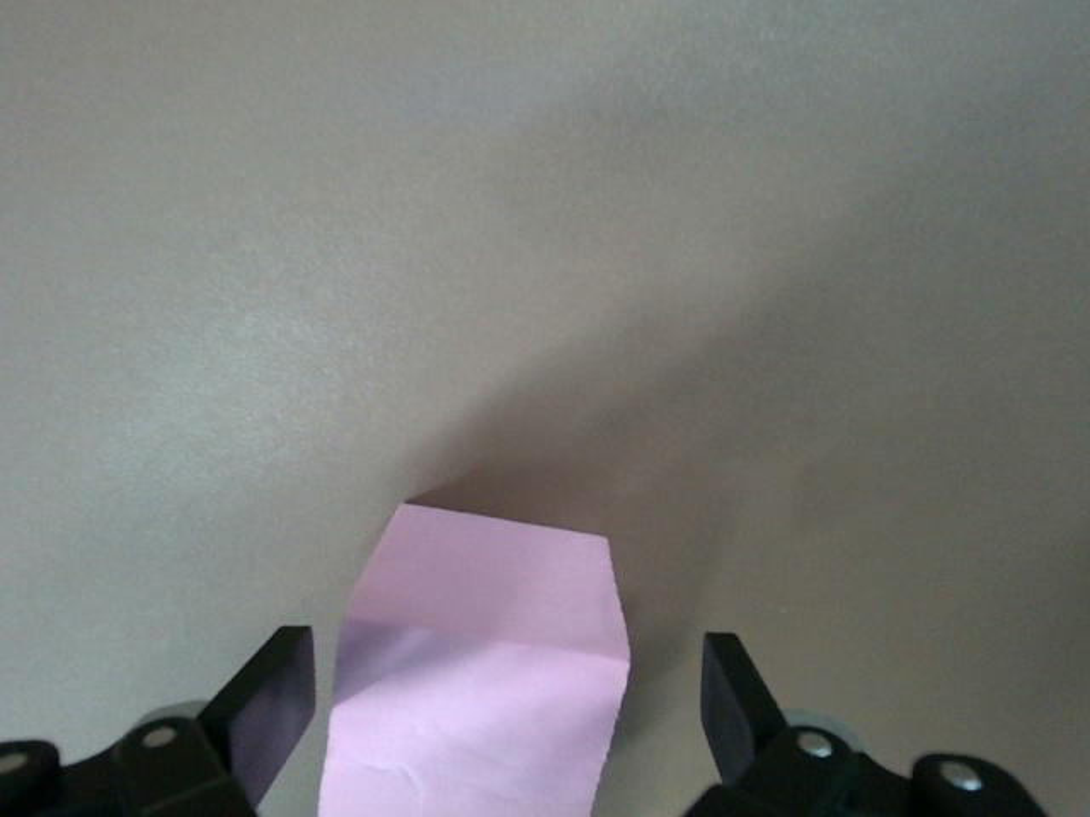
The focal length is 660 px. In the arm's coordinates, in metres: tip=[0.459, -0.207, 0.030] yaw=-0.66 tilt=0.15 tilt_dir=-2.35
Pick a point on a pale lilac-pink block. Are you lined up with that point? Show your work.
Pale lilac-pink block: at (487, 681)
Where the gripper would land: (509, 665)
Error right in the image ≈ -0.003 m
Error up in the image ≈ 0.012 m, after correcting for the viewing angle (in raw pixels, the point is below the landing spot)
Image right, in the arm's axes = (cos(yaw), sin(yaw)) = (cos(-0.66), sin(-0.66)) = (0.790, -0.613)
Image up, in the arm's axes = (-sin(yaw), cos(yaw)) = (0.613, 0.790)
Move = error right * image right + error up * image up = -0.003 * (0.790, -0.613) + 0.012 * (0.613, 0.790) = (0.005, 0.011) m
Target = tip + move = (0.459, -0.207) + (0.005, 0.011) = (0.464, -0.196) m
Distance to move = sqrt(0.005^2 + 0.011^2) = 0.012 m
Lined up (within 0.02 m)? 0.012 < 0.02, so yes
